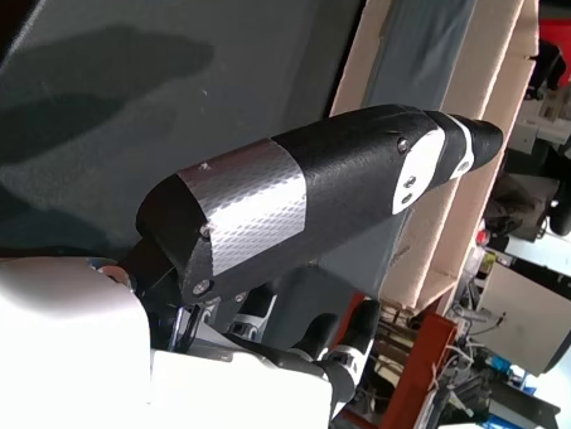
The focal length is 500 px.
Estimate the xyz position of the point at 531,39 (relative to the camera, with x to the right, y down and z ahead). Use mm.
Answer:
(191, -136, 382)

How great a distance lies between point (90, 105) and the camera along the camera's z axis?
0.165m

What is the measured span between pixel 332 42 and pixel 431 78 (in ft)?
0.213

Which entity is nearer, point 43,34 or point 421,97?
point 43,34

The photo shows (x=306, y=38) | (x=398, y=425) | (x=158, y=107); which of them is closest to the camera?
(x=158, y=107)

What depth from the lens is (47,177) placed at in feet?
0.528

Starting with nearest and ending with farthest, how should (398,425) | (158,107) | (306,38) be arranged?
(158,107), (306,38), (398,425)

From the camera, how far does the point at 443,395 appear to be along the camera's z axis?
143.8 centimetres

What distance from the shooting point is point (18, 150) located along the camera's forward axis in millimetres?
148

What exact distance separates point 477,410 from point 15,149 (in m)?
1.706

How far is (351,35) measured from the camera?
32.7cm

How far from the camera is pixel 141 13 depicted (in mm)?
168

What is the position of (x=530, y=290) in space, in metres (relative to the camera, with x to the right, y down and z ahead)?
(0.815, 0.254, 1.685)

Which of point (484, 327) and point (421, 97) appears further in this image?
point (484, 327)

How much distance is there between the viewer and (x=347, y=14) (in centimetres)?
31.0

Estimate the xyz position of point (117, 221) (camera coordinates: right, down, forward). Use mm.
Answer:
(-68, 3, 198)

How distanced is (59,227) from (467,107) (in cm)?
23.1

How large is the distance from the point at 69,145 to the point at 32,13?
45 millimetres

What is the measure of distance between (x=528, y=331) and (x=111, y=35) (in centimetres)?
183.6

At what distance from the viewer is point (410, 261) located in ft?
1.005

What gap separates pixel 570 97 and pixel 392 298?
3.397 m

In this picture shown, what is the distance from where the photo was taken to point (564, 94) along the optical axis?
10.293 ft
